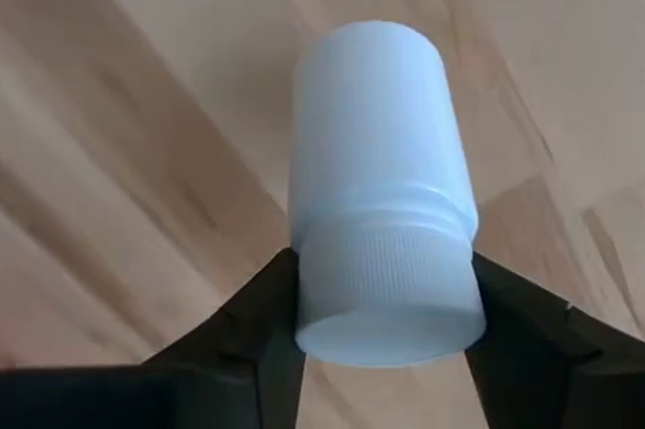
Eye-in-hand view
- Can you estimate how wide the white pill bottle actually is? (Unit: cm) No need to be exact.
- Roughly 4 cm.
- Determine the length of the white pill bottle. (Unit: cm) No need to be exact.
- It's 8 cm long.
